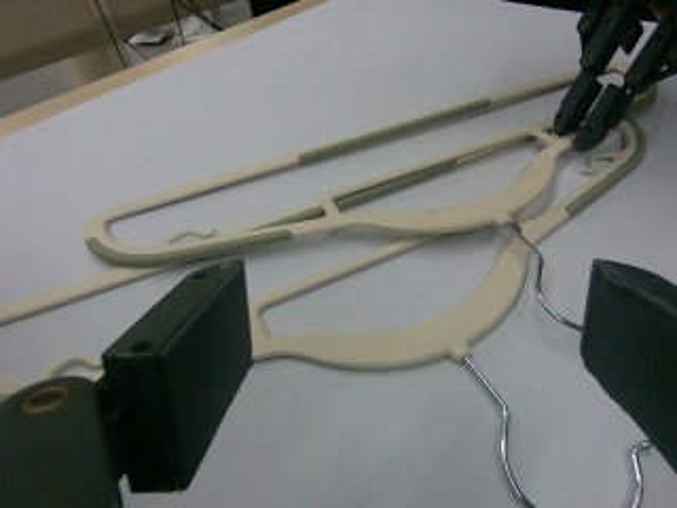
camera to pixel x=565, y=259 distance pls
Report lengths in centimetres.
22.7 cm
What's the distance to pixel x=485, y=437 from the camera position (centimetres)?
16.9 cm
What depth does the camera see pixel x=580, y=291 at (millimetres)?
212 mm
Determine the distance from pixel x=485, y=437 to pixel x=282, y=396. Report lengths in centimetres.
8.2 cm
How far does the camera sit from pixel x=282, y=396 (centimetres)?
19.2 cm
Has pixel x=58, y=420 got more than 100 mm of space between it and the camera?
No
